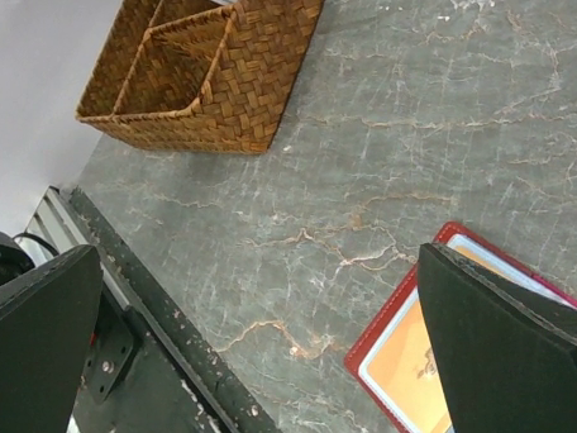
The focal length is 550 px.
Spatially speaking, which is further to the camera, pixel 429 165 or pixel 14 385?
pixel 429 165

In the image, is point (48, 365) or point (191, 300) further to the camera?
point (191, 300)

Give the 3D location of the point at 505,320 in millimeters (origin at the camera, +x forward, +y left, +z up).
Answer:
(99, -38, -18)

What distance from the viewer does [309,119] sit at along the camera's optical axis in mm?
432

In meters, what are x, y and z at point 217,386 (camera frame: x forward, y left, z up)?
(0.401, 0.052, -0.124)

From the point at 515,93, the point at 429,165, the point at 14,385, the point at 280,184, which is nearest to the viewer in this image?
the point at 14,385

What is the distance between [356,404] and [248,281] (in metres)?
0.133

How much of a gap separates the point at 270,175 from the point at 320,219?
76 mm

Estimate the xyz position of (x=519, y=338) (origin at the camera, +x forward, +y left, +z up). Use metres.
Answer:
(0.095, -0.039, -0.020)

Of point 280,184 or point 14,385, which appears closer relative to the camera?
point 14,385

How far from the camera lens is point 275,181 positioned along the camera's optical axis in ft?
1.421

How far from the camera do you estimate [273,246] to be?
40.9cm

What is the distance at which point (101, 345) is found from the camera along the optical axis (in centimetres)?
50.8

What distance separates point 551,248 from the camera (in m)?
0.271

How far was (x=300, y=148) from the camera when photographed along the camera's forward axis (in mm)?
426

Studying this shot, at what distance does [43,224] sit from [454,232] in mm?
614

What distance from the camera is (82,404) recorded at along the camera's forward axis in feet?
1.641

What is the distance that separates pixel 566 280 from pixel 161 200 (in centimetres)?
38.8

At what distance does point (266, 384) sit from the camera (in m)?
0.366

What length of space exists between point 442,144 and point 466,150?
1.8cm

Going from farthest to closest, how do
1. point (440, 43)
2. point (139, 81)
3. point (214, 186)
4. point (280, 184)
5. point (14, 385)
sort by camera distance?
1. point (139, 81)
2. point (214, 186)
3. point (280, 184)
4. point (440, 43)
5. point (14, 385)

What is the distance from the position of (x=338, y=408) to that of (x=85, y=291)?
223mm

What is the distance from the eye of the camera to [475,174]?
0.314m
